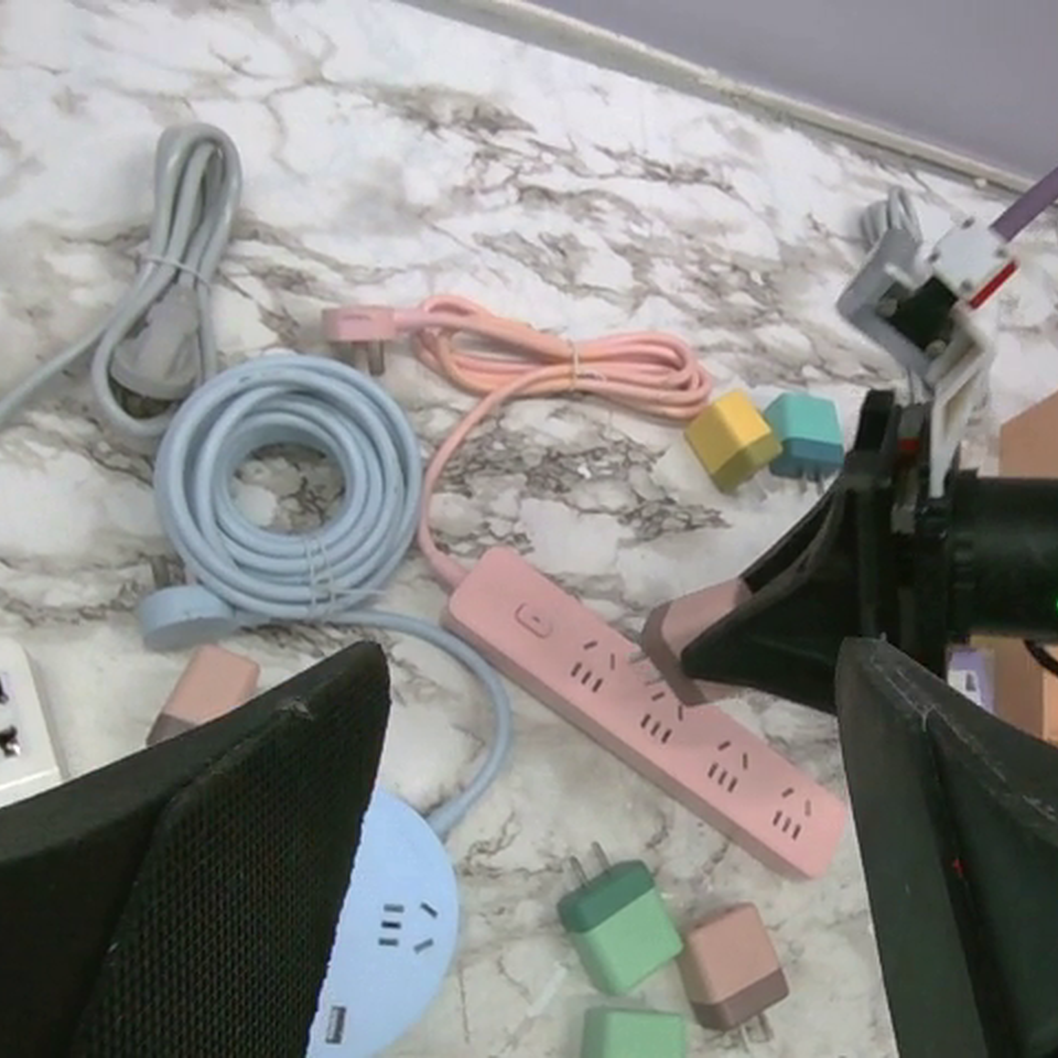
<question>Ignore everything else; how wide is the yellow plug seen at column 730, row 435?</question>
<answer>1.7 inches.</answer>
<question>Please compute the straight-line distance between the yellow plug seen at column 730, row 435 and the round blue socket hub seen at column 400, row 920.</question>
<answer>11.6 inches.</answer>
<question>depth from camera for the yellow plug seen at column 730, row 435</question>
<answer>20.9 inches.</answer>
